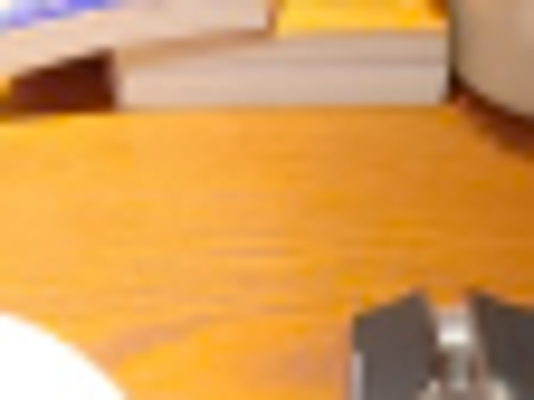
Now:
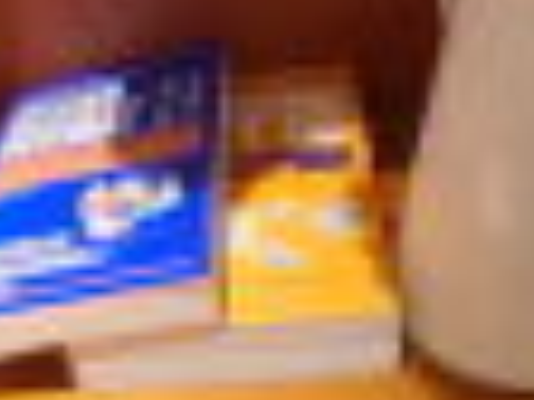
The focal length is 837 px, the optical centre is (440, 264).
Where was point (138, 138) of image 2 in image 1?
out of view
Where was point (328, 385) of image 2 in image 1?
[372, 114]
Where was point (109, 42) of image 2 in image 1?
out of view
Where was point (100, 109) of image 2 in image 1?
out of view
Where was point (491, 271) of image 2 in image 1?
out of view
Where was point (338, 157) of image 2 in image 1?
out of view
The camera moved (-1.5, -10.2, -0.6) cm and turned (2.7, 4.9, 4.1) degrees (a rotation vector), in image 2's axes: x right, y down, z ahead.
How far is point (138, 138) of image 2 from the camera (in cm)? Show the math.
Same point in image 1: out of view, so can't triangulate
Depth ≈ 41.6 cm
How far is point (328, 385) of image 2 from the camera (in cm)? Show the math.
Same point in image 1: (372, 114)
Lens distortion: small
With the camera's turn undone = (372, 114) rotated by (-2.7, -4.9, -4.1) degrees = (291, 161)
Disparity in y = 161 - 385 = -224 px
Pixels from centre = 161 - 264 = -103 px
Depth = (focal length × move down - pixels from centre × move ahead) / disparity = (837 × (-10.2) - (-103) × (-0.6)) / (-224) = (-8537.4 - 61.8) / (-224) = -8599.2 / (-224) = 38.4 cm
